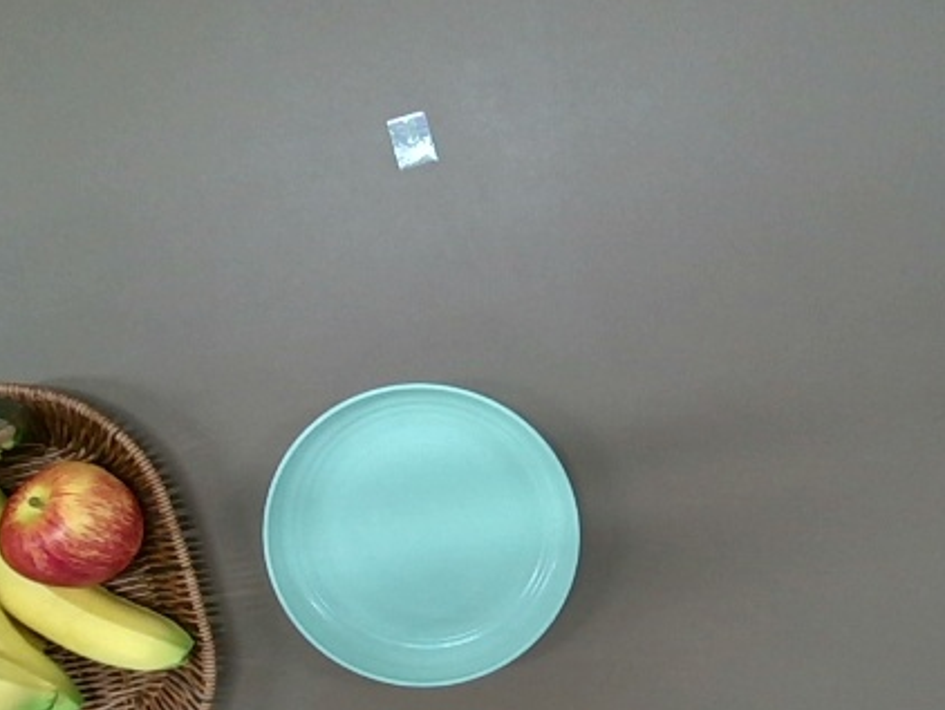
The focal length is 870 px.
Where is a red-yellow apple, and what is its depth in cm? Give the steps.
Location: (72, 525)
Opposite edges: (70, 462), (70, 585)
Apparent size = 585 - 462 = 123 px
Real size ~ 7.2 cm
Depth = focal length * real size / apparent size = 870 * 7.2 / 123 = 50.9 cm
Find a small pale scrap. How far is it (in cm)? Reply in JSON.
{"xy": [410, 135], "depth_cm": 52.1}
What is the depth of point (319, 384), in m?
0.55
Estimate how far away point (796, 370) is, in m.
0.55
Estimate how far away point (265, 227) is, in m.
0.53
